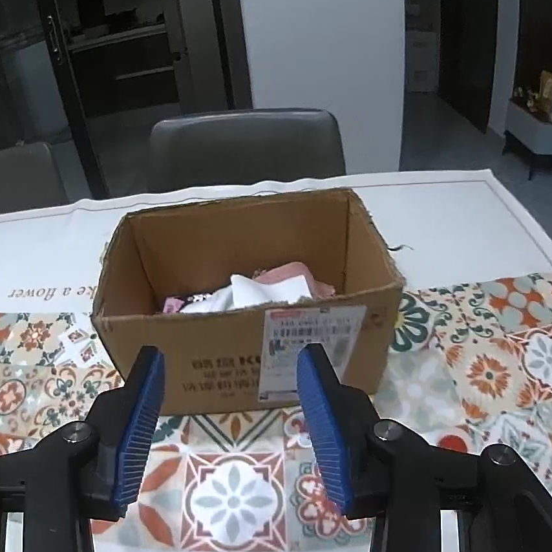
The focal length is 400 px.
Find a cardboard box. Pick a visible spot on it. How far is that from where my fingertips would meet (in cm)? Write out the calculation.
Where the fingertips would meet: at (232, 360), depth ≈ 12.9 cm
Cardboard box: at (232, 360), depth ≈ 30.4 cm
Forward = object depth - fingertip depth = 30.4 - 12.9 = 17.5 cm
Right of the fingertips ≈ 0.1 cm
Down from the fingertips ≈ 5.0 cm
Straight-line distance = sqrt(forward^2 + right^2 + down^2) = sqrt(17.5^2 + 0.1^2 + 5.0^2) = 18.2 cm
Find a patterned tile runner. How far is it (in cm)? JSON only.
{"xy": [505, 360], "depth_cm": 34.9}
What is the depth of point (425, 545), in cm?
5.1
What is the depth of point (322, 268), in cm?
43.1
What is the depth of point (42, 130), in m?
1.63
